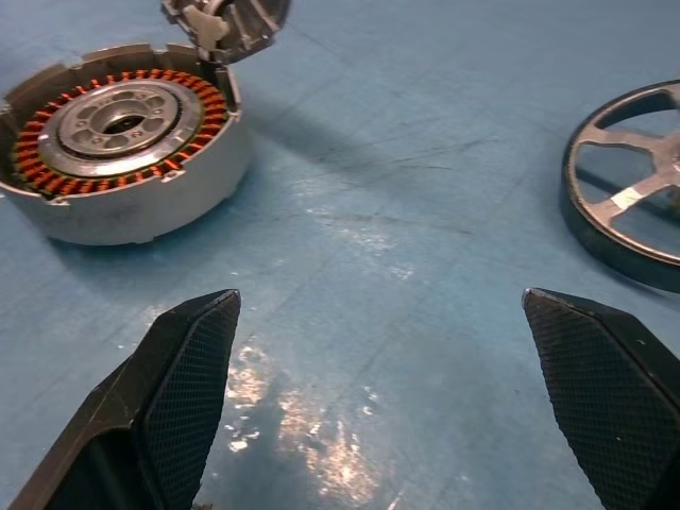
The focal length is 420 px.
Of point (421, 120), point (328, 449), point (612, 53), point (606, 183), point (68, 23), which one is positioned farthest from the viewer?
point (68, 23)

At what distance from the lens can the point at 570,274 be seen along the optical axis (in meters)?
0.15

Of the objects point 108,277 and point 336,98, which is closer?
point 108,277

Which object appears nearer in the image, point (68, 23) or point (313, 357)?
point (313, 357)

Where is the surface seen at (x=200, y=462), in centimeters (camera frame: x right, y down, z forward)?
(-2.4, 3.7, 7.5)

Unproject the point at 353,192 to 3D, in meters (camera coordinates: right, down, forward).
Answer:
(0.008, -0.026, 0.172)

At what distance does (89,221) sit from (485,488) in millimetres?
143

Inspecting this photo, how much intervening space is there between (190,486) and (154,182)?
0.309 ft

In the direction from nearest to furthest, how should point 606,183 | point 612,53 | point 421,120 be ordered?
point 606,183 → point 421,120 → point 612,53

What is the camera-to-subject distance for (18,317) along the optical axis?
0.14 m

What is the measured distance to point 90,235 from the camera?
14.2cm

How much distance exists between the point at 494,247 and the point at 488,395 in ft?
0.18

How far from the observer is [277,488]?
112 mm

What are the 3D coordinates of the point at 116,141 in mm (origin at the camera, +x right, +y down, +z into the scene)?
(-79, -41, 151)

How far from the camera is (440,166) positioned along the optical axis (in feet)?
0.59

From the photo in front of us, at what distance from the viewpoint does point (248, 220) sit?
6.53 inches

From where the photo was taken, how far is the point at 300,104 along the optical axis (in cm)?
20.7

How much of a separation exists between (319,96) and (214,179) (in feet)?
0.29

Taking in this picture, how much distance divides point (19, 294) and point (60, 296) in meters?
0.01

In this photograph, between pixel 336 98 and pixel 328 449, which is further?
pixel 336 98

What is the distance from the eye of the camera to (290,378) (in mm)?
129

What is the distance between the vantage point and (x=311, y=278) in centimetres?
14.9

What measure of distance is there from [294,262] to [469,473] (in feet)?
0.28
